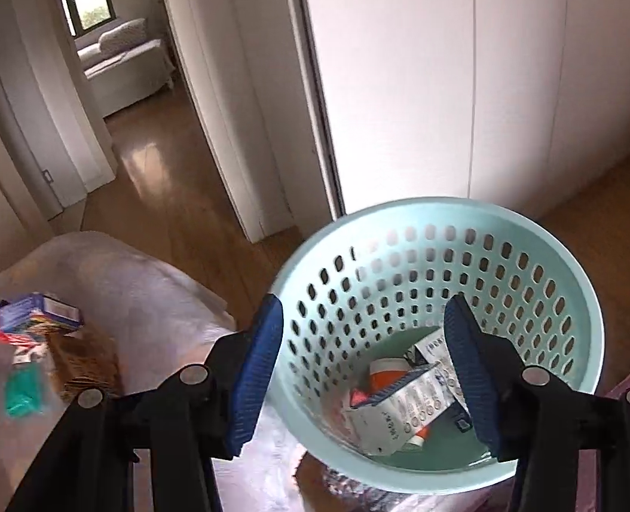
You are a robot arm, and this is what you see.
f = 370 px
the spot at pixel (252, 488) distance from lens	196 millimeters
estimated depth of the spot at pixel (332, 197)	750 millimeters
the spot at pixel (533, 161) distance from viewpoint	941 millimeters
